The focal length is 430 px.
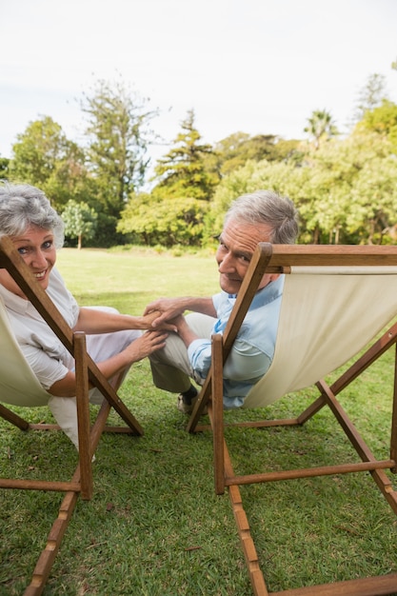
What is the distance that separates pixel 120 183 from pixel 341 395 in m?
21.8

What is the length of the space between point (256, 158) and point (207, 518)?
2959cm

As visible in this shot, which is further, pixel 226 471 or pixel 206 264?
pixel 206 264

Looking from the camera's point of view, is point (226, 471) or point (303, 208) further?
point (303, 208)

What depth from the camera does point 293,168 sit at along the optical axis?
1705 cm

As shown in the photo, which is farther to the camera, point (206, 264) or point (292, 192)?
point (292, 192)

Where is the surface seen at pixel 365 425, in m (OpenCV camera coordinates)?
(1.04, 0.79, 2.68)

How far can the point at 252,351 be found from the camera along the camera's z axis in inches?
61.6

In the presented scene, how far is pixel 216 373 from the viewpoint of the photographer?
1493mm

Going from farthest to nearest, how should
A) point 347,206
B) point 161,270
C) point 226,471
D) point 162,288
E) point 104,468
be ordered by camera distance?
point 347,206
point 161,270
point 162,288
point 104,468
point 226,471

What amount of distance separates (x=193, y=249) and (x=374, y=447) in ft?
51.3

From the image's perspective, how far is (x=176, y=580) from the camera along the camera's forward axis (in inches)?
58.4

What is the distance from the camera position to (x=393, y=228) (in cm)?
1603

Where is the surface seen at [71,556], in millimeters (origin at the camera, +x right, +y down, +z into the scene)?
(-461, 941, 1564)

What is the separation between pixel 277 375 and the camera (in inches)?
63.0

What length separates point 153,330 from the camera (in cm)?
212

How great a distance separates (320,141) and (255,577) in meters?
24.5

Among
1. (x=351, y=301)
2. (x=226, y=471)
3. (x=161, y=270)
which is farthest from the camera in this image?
(x=161, y=270)

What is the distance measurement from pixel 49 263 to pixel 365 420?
213 centimetres

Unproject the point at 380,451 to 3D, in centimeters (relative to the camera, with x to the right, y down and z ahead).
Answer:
(101, 85, 239)

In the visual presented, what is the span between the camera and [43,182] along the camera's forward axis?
22766 mm

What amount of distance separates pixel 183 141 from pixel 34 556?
24.5 m

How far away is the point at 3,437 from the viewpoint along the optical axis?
2357mm
